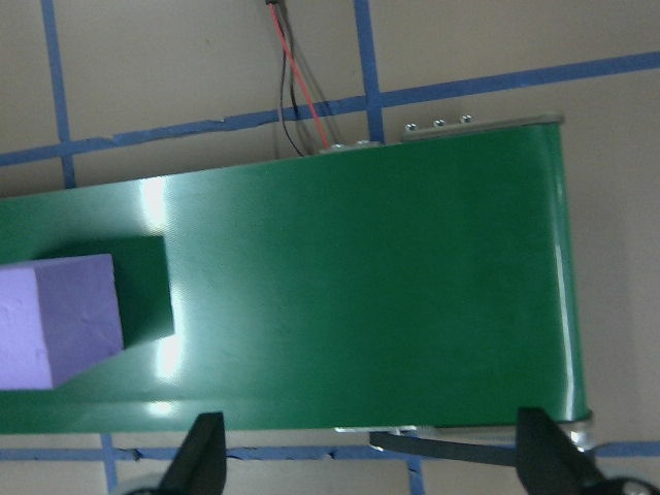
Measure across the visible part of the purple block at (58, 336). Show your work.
Real span ≈ 6.5 cm
Edges: (51, 260), (63, 382)
Span in pixels = √((63 − 51)² + (382 − 260)²) = 123 px
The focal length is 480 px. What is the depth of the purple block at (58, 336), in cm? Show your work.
Distance from the camera = focal length × real span / span in pixels = 480 × 6.5 / 123 = 25.4 cm
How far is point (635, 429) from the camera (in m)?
0.299
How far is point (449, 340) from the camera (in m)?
0.251
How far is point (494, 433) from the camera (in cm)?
24.9
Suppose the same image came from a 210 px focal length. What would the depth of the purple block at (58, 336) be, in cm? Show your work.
Distance from the camera = focal length × real span / span in pixels = 210 × 6.5 / 123 = 11.1 cm
